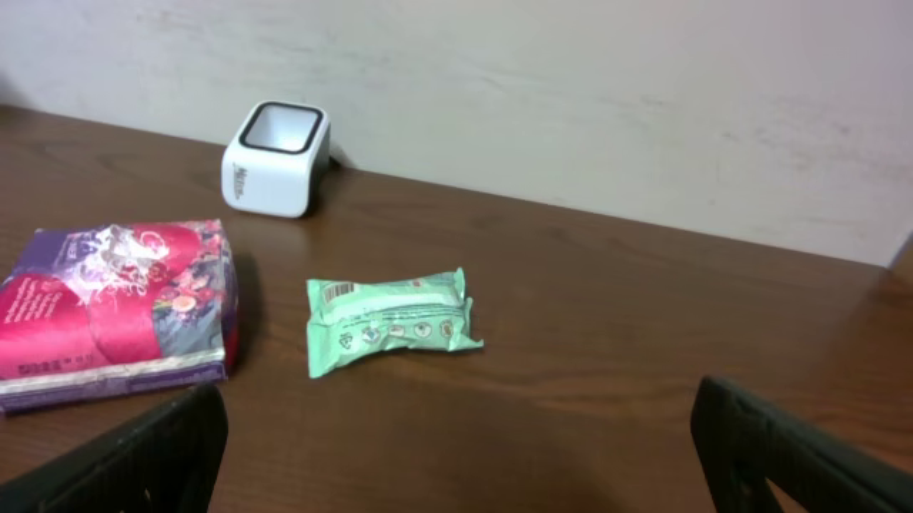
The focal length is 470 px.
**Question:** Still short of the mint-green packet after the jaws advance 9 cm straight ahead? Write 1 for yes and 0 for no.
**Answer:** 1

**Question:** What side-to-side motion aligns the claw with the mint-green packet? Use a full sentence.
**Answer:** For the fingers to line up with the mint-green packet, the hand should shift 5.6 cm to the left.

